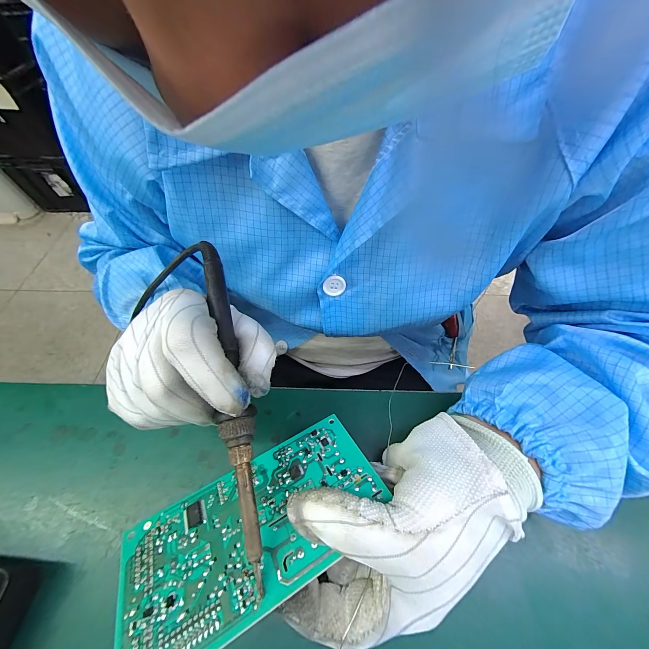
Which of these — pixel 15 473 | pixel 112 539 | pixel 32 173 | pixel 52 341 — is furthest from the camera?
pixel 32 173

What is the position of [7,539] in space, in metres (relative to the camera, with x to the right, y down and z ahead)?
(-0.230, 0.156, 0.204)

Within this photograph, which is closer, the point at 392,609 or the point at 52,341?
the point at 392,609

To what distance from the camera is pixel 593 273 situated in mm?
190

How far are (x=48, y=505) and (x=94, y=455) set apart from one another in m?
0.040

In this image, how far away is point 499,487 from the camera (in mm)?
133

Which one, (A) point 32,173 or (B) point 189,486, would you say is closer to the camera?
(B) point 189,486

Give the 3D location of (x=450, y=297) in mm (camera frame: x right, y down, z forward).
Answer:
(104, -23, 232)

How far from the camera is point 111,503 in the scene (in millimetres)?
214

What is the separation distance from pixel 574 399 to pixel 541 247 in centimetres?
10.2

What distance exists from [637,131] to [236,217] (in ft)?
0.757

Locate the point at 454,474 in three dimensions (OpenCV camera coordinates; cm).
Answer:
(6.6, 7.6, 14.2)

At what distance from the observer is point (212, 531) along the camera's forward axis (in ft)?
0.521

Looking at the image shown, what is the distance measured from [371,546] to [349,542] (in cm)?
1.1

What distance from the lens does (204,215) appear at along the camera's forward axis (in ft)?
0.687

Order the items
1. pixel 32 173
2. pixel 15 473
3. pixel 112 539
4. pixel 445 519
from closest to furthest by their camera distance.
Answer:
pixel 445 519 → pixel 112 539 → pixel 15 473 → pixel 32 173

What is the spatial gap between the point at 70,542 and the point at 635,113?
16.71 inches

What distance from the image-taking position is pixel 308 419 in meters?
0.251

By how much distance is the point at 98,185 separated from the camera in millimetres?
255

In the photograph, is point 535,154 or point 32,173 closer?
point 535,154

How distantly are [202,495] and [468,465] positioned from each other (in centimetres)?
15.7

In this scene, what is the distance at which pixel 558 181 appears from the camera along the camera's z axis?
5.98 inches

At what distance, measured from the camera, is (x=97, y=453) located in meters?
0.235
